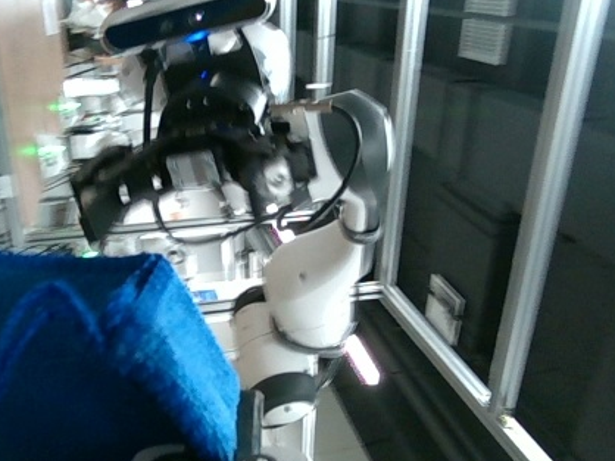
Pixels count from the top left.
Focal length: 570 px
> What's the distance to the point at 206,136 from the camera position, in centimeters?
41.4 cm
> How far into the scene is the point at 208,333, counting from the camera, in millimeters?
184 mm
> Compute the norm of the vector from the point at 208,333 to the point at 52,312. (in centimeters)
4.9 cm
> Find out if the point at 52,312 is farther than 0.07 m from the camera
yes
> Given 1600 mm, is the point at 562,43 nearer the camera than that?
yes
